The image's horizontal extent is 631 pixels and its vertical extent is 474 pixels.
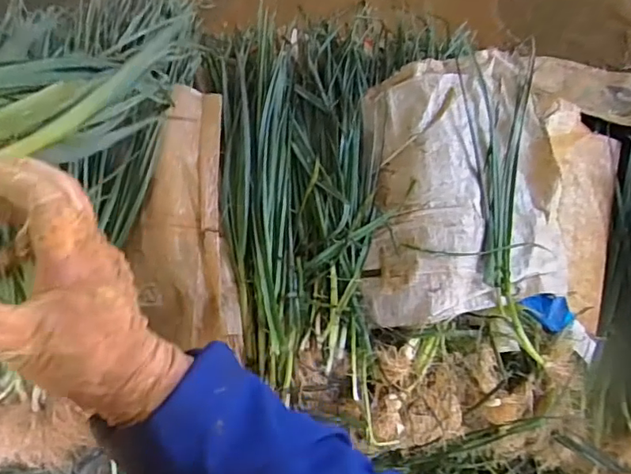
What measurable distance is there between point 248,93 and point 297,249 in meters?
0.334

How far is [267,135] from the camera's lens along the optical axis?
91.1cm

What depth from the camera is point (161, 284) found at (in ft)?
2.700

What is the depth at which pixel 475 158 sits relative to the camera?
0.854 meters

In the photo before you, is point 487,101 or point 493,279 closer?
point 493,279

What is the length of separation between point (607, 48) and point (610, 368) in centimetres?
93.8

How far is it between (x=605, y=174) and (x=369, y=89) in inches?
19.59

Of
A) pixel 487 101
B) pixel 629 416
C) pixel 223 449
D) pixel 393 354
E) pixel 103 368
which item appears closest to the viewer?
pixel 103 368

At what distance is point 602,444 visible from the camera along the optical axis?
101.9cm

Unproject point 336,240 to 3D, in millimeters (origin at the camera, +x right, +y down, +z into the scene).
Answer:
(34, 6, 815)

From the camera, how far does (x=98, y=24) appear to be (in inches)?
39.90

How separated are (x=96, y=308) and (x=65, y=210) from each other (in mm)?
53

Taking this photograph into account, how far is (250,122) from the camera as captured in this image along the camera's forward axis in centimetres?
93.2

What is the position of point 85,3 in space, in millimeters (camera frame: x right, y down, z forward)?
(-432, -439, 999)

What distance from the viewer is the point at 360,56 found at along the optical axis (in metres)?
1.014

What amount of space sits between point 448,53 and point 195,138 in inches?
20.04

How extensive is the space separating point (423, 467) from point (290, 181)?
70.6 cm

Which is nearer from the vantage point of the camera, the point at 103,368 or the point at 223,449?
the point at 103,368

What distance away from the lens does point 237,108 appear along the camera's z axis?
964mm

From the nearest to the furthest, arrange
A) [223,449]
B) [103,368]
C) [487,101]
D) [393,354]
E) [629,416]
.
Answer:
[103,368]
[223,449]
[393,354]
[487,101]
[629,416]

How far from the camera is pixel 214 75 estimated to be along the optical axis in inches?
41.70

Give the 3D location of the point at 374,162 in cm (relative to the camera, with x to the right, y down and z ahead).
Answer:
(10.2, -12.6, 87.7)

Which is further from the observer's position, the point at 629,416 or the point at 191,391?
the point at 629,416
